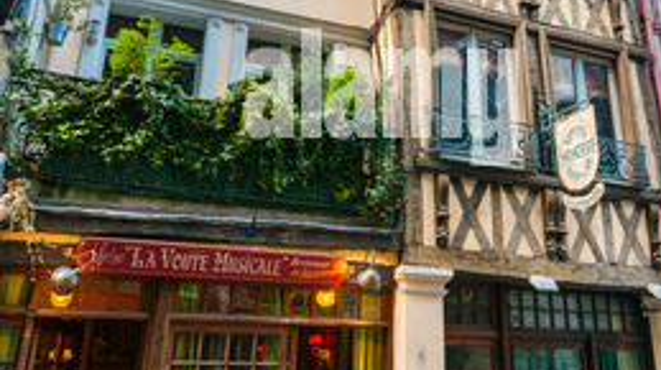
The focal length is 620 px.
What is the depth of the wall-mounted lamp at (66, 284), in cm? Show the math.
Edge pixels: (65, 265), (65, 307)
Actual size ≈ 33.0 cm
Apparent size = 307 − 265 = 42 px
Depth = focal length × actual size ÷ apparent size = 620 × 33.0 ÷ 42 = 487.1 cm
